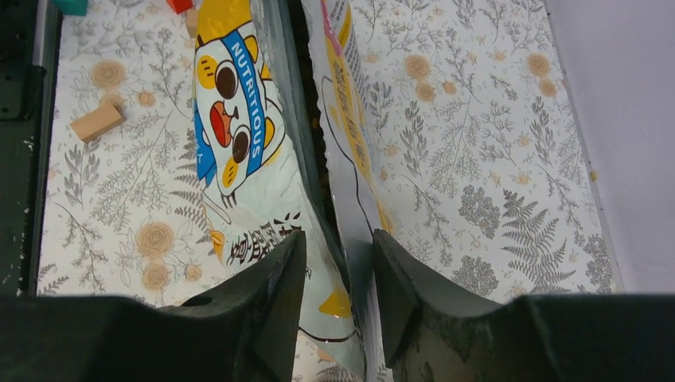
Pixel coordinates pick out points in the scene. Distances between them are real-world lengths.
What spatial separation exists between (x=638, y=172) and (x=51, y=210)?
0.725 metres

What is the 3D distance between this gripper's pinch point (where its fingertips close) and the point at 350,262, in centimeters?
1.2

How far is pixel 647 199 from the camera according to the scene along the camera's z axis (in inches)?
17.66

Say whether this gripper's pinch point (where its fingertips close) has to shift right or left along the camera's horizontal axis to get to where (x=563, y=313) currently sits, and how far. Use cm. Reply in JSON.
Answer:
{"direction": "right", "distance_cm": 2.2}

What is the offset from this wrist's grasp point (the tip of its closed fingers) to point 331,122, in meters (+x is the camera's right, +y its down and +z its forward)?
(-0.003, -0.051, 0.009)

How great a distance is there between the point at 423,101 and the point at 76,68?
0.445 meters

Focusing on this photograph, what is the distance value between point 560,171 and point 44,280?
2.161 ft

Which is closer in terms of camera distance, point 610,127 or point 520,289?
point 520,289

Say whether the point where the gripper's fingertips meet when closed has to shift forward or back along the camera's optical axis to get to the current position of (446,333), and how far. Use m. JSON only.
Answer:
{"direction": "back", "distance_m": 0.103}

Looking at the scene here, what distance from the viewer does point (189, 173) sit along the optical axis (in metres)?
0.409

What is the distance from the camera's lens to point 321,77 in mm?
159

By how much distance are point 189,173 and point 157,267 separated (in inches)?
4.43

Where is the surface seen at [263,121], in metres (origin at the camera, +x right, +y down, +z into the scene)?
(-0.049, -0.046, 0.215)

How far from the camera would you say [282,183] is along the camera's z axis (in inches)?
7.90

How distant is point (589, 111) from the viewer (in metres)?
0.519

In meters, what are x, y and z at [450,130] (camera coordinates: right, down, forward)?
(0.154, -0.091, 0.480)

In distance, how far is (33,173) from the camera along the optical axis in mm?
380

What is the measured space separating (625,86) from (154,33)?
634mm

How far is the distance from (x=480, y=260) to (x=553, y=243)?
0.374 ft

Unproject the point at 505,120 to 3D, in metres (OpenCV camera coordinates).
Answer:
(0.239, -0.108, 0.499)

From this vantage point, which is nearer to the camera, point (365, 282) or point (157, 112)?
point (365, 282)

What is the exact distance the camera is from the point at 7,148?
0.380 metres

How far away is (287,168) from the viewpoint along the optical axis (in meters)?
0.197

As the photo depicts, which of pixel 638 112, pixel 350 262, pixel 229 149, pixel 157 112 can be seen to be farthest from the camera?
pixel 638 112

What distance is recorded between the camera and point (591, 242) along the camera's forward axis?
47.7 centimetres

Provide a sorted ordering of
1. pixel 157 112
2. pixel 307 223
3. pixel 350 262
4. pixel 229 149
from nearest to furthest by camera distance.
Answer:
1. pixel 350 262
2. pixel 307 223
3. pixel 229 149
4. pixel 157 112

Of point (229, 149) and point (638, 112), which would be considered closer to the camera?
point (229, 149)
